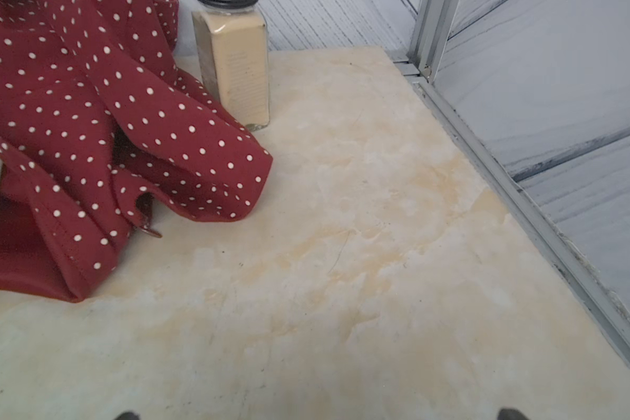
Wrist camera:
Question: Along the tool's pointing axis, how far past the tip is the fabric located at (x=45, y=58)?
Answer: Approx. 15.3 cm.

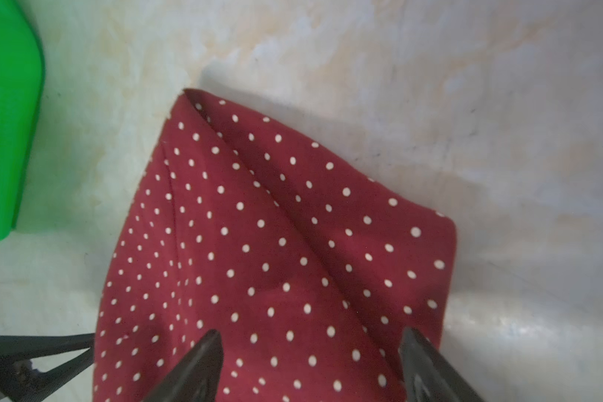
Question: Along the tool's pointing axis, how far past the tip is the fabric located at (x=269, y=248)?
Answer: Approx. 3.6 cm.

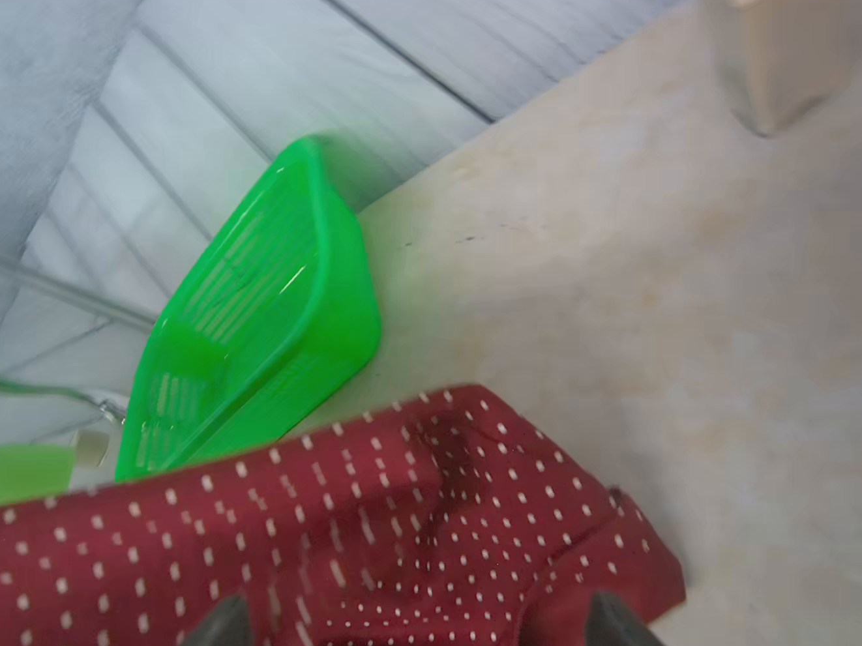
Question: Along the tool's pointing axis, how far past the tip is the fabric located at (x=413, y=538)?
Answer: Approx. 6.3 cm.

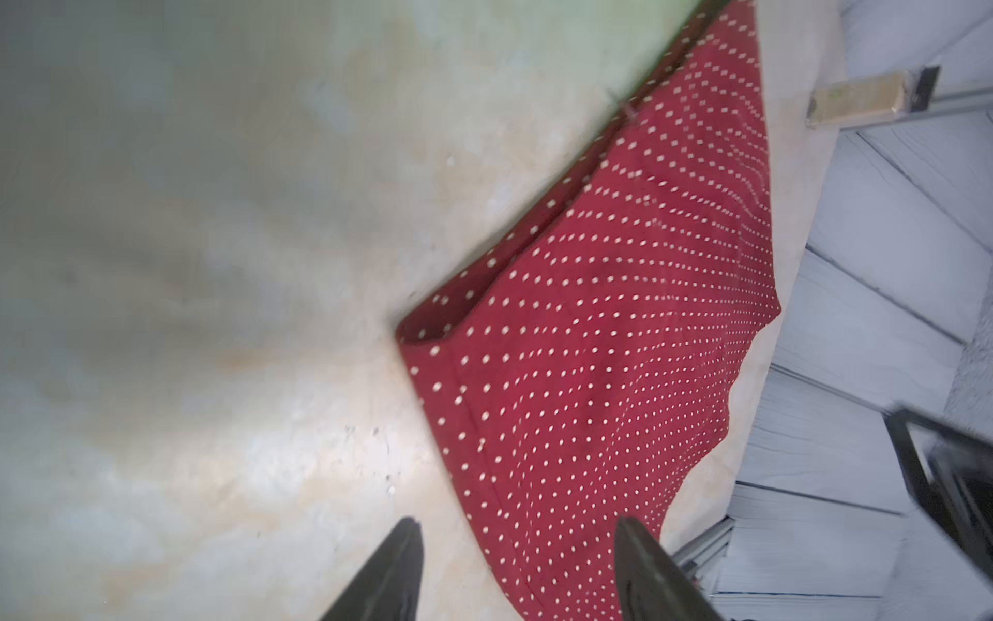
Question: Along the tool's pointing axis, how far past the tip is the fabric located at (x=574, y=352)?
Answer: Approx. 12.6 cm.

